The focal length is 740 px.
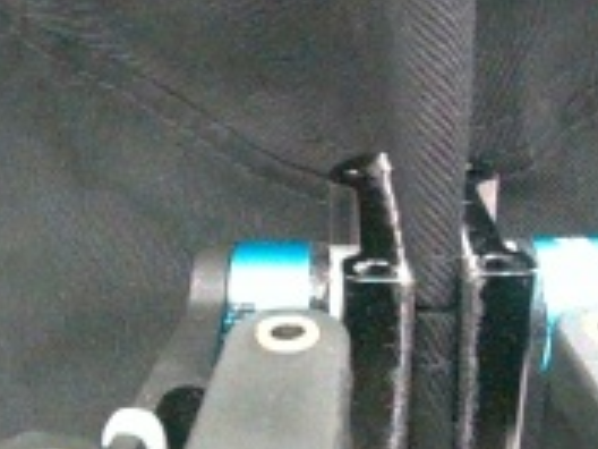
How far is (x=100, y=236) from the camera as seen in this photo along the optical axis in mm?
125

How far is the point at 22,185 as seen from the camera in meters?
0.128

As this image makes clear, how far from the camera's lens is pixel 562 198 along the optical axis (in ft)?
0.406

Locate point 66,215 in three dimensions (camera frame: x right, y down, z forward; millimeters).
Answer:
(-40, -2, 129)

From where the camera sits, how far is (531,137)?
0.121 meters

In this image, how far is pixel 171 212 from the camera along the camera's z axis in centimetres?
11.8

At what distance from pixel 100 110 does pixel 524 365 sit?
0.080 m

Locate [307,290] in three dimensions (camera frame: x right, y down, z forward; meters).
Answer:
(0.001, 0.007, 0.082)

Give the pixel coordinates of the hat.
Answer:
[124, 35]

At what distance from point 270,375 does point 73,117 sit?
0.075 meters

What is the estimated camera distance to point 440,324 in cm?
8.3

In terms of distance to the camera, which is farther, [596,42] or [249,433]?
[596,42]

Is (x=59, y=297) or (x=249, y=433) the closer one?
(x=249, y=433)

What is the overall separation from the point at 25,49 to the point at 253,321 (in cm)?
7.2

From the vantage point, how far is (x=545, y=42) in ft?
0.375

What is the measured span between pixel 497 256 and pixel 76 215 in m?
0.077

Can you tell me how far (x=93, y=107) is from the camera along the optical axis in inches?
4.87
